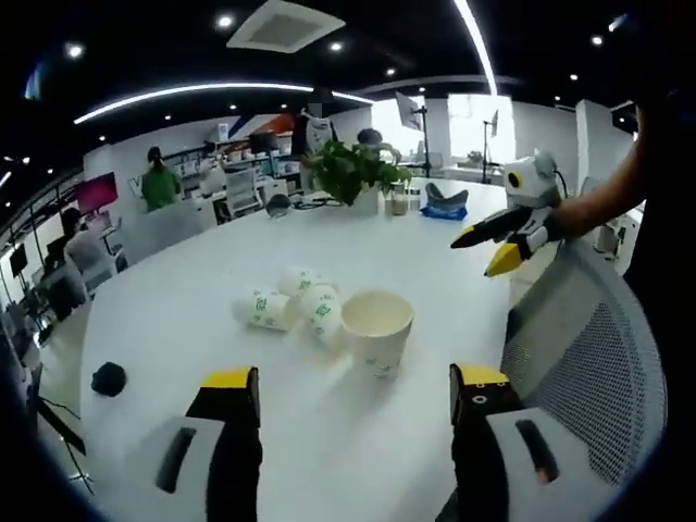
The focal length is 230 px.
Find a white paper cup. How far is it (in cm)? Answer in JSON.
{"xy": [375, 315], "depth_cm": 25.3}
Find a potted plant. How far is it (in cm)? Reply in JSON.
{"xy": [351, 173], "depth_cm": 76.9}
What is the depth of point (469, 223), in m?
0.74
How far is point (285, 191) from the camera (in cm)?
320.1
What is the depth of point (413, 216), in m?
0.83
